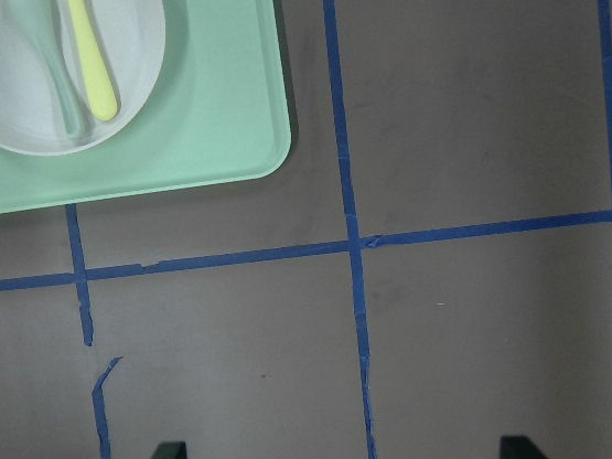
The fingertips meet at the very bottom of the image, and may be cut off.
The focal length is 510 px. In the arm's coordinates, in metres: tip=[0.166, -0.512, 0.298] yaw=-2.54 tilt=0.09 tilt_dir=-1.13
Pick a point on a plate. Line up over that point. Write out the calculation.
Plate: at (2, 94)
Where the gripper would land: (314, 326)
Error right in the picture ≈ -0.259 m
Error up in the picture ≈ 0.204 m
Picture right, in the arm's axes = (cos(yaw), sin(yaw)) = (cos(-2.54), sin(-2.54)) = (-0.824, -0.566)
Picture up, in the arm's axes = (-sin(yaw), cos(yaw)) = (0.566, -0.824)
Move = error right * picture right + error up * picture up = -0.259 * (-0.824, -0.566) + 0.204 * (0.566, -0.824) = (0.329, -0.022) m
New position = tip + move = (0.166, -0.512) + (0.329, -0.022) = (0.495, -0.534) m
Length of the move = sqrt(0.329^2 + (-0.022)^2) = 0.330 m
Lined up already (within 0.02 m)? 0.330 >= 0.02, so no
